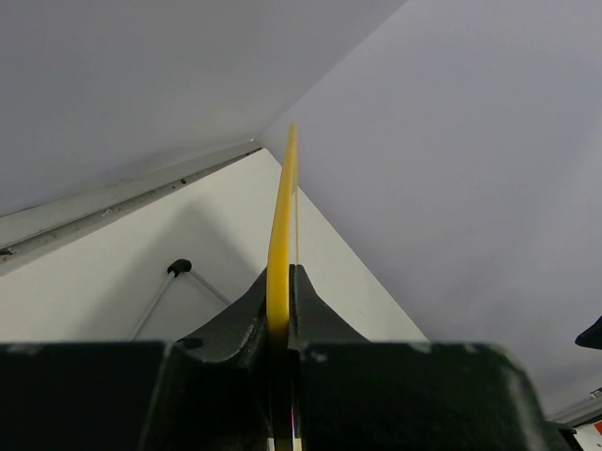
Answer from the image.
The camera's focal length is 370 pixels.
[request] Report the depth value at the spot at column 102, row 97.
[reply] That's 23.7 centimeters.
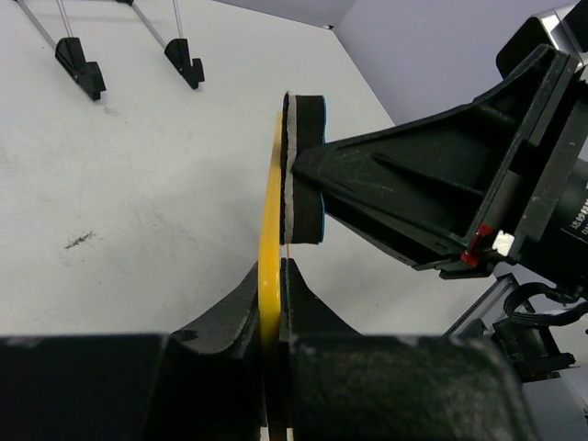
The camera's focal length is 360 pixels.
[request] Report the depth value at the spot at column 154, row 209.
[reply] That's 38.8 centimeters.
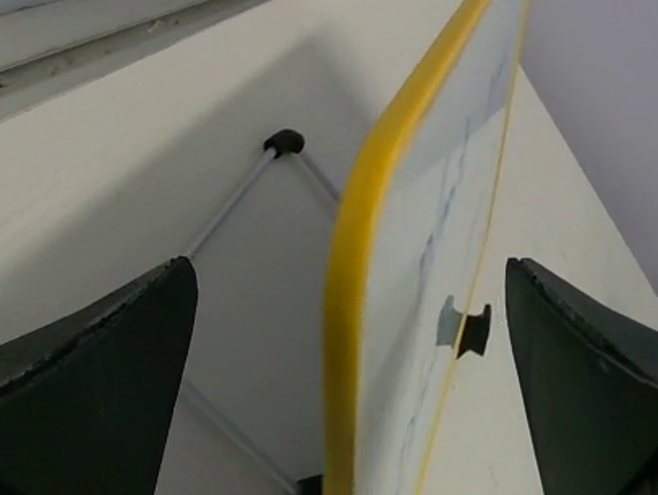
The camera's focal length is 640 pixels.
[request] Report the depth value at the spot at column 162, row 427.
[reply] That's 13.3 centimeters.
